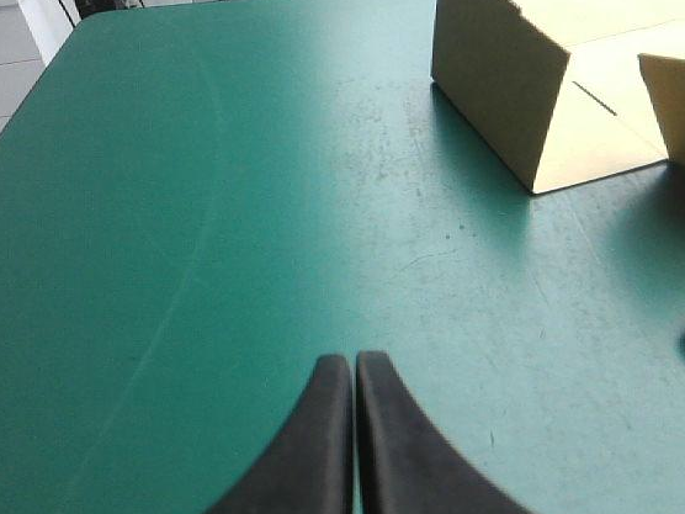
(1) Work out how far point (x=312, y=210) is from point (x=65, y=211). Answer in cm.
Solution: 18.0 cm.
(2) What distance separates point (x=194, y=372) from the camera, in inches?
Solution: 13.1 in.
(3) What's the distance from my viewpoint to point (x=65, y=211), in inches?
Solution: 17.5 in.
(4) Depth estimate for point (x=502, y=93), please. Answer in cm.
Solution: 42.3 cm.
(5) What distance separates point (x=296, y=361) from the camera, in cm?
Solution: 33.2 cm.
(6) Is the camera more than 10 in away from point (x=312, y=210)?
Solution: Yep.
